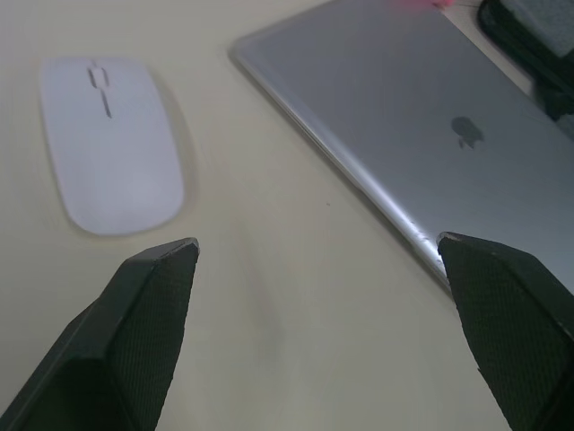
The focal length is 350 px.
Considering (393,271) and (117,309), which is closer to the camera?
(117,309)

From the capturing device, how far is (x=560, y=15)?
1.179 ft

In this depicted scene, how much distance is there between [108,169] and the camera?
18.4cm

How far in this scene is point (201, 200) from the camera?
0.193 meters

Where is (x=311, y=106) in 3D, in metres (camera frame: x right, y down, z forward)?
(0.017, -0.077, 0.253)

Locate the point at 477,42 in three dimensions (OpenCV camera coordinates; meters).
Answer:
(0.202, -0.182, 0.370)

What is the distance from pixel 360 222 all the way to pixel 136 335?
172 millimetres

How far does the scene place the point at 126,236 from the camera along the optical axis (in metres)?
0.173

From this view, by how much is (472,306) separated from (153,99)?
8.20 inches

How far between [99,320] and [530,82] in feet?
1.440

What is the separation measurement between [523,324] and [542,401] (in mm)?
13

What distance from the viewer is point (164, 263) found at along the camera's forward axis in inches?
3.01

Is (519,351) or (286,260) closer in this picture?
(519,351)

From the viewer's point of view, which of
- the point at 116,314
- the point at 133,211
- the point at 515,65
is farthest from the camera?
the point at 515,65

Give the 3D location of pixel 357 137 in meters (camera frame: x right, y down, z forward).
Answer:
(0.049, -0.054, 0.249)

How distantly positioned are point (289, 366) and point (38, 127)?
0.606 feet

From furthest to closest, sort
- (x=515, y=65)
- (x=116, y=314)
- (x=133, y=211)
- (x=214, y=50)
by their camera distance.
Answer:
(x=515, y=65)
(x=214, y=50)
(x=133, y=211)
(x=116, y=314)

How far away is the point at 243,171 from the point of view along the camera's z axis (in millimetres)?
214

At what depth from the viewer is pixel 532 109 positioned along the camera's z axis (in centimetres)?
32.2

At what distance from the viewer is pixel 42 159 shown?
0.602 ft

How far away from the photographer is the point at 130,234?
173 mm

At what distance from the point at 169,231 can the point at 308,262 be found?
7.6 centimetres

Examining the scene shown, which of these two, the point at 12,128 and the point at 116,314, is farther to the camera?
the point at 12,128
